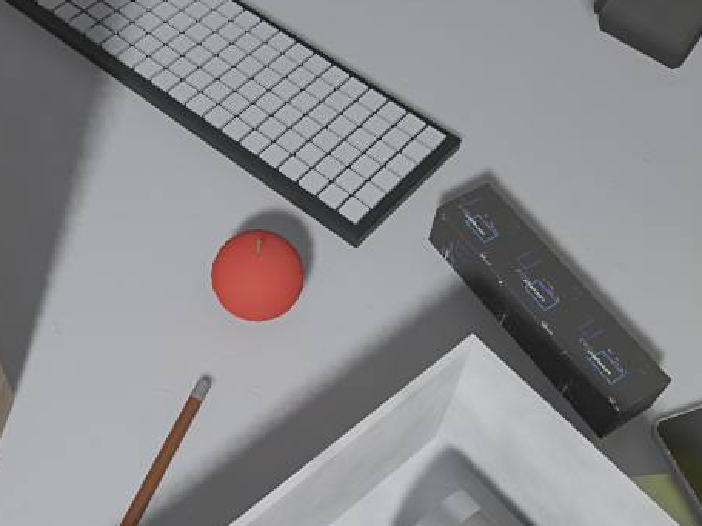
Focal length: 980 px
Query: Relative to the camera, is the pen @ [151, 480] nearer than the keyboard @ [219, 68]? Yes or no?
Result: Yes
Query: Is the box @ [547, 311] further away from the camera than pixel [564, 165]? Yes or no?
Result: No
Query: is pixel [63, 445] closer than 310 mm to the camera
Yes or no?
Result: No
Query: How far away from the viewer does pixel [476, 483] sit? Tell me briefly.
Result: Relative to the camera, pixel [476, 483] sits at a depth of 612 mm.
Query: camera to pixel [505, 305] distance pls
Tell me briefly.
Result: Seen from the camera, pixel [505, 305] lies at a depth of 667 mm.
